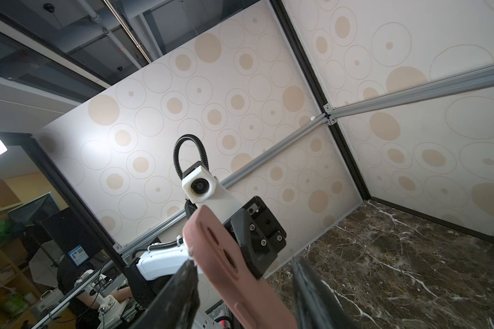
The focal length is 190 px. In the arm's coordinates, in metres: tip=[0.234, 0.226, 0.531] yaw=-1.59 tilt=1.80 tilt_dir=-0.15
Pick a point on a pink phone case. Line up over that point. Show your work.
Pink phone case: pixel (254, 304)
Where the gripper would land: below the image
Gap right in the image ≈ -0.010 m
Gap up in the image ≈ 0.012 m
Image right, in the arm's axes = (cos(yaw), sin(yaw)) = (cos(-1.59), sin(-1.59)) = (-0.019, -1.000)
Image up, in the arm's axes = (-sin(yaw), cos(yaw)) = (1.000, -0.019)
Move = gap right × image right + gap up × image up = -0.010 × (-0.019, -1.000) + 0.012 × (1.000, -0.019) = (0.012, 0.010) m
New position = tip + move = (0.234, 0.226) + (0.012, 0.010) = (0.246, 0.236) m
Length of the move = √(0.012² + 0.010²) = 0.016 m
Already lined up (within 0.02 m)? 0.016 < 0.02, so yes
